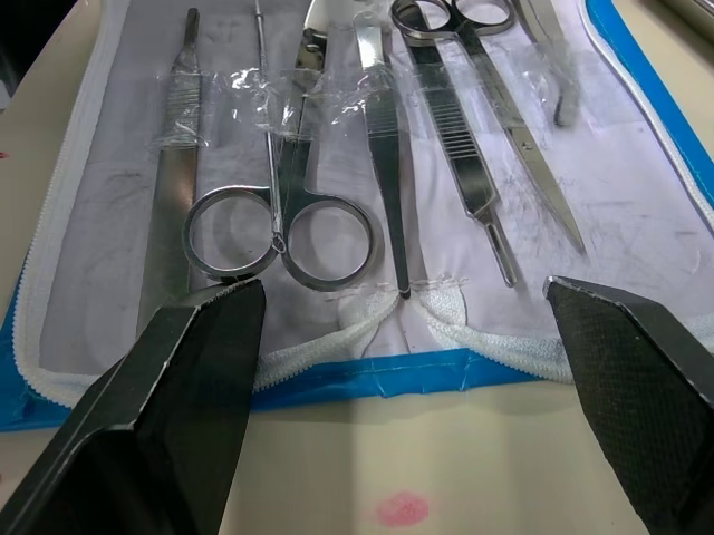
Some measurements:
Measured from the camera, the closer of the spot at (505, 480) and the slim handle @ (180, 167) is the spot at (505, 480).
The camera sees the spot at (417, 212) at a depth of 11 cm.
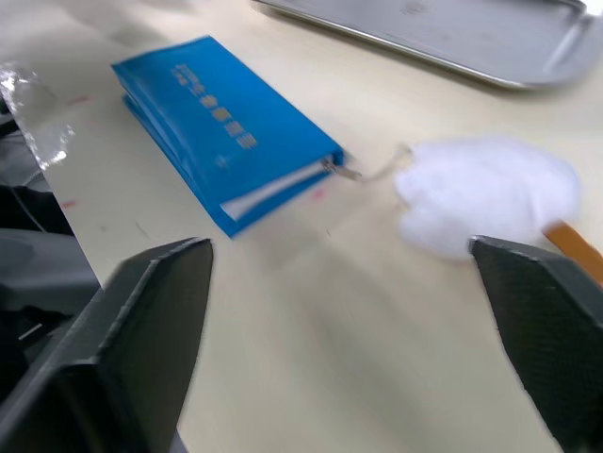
Measured from the camera, the closer of the spot at (44, 152) and the spot at (297, 228) is the spot at (297, 228).
The camera sees the pack @ (220, 133) at a depth of 22 cm.
